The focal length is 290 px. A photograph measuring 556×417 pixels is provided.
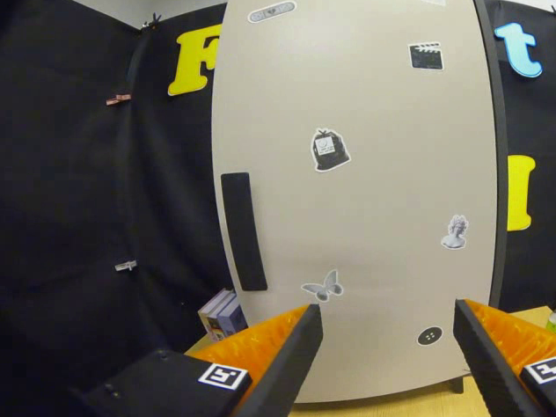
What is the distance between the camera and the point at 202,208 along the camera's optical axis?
908mm

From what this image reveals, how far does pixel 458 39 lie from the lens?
0.263 m

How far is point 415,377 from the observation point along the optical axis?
0.360 m

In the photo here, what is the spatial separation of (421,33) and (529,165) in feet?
2.658

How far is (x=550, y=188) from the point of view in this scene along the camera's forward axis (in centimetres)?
68.5

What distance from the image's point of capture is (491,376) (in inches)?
2.55

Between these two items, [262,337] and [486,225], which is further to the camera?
[486,225]

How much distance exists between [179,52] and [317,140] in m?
0.896

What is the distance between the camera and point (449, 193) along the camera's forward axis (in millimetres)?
301

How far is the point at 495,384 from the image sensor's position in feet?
0.195

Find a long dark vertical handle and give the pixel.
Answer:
[244, 231]

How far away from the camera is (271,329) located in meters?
0.125

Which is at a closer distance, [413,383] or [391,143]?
[391,143]

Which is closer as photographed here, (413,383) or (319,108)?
(319,108)

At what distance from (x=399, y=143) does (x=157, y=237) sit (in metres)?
0.902

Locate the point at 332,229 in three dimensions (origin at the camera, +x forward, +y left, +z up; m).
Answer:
(0.323, -0.060, -0.027)

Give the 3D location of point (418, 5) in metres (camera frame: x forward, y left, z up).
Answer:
(0.260, -0.156, 0.314)

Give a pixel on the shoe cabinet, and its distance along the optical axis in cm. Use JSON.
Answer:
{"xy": [357, 182], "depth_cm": 31.0}

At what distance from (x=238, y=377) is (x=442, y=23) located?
1.468ft
